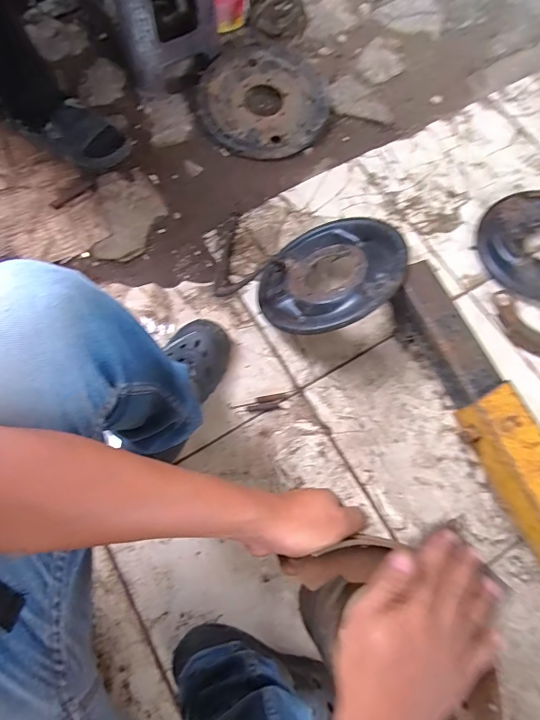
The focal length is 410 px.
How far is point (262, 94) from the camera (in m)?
0.957
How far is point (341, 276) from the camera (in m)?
0.718
